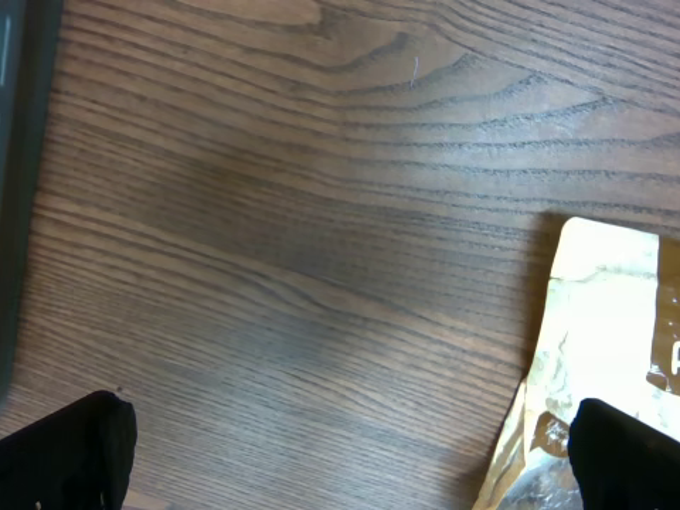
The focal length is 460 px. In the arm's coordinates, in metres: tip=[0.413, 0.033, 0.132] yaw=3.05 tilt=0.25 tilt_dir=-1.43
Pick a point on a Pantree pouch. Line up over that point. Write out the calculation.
Pantree pouch: at (667, 340)
Where the gripper would land: (362, 264)
Offset right in the picture ≈ 0.130 m
Offset up in the picture ≈ -0.021 m
Picture right, in the arm's axes = (cos(yaw), sin(yaw)) = (cos(3.05), sin(3.05)) = (-0.996, 0.091)
Picture up, in the arm's axes = (-sin(yaw), cos(yaw)) = (-0.091, -0.996)
Move = offset right × picture right + offset up × picture up = 0.130 × (-0.996, 0.091) + (-0.021) × (-0.091, -0.996) = (-0.128, 0.033) m
Target = tip + move = (0.413, 0.033) + (-0.128, 0.033) = (0.285, 0.066) m
Distance to move = √((-0.128)² + 0.033²) = 0.132 m
Already lined up (within 0.02 m)? 0.132 ≥ 0.02, so no
